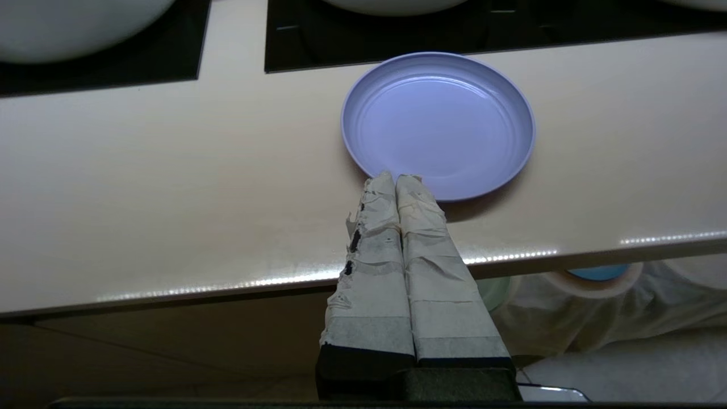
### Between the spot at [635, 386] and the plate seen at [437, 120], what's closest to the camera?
The plate seen at [437, 120].

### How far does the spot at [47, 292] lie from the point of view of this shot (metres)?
~0.333 m.

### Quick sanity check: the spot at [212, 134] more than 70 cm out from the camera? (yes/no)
No.

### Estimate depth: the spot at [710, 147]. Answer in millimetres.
~385 mm.

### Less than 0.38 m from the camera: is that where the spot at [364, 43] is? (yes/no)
No.

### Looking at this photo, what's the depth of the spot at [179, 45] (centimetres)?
~48.4 cm.

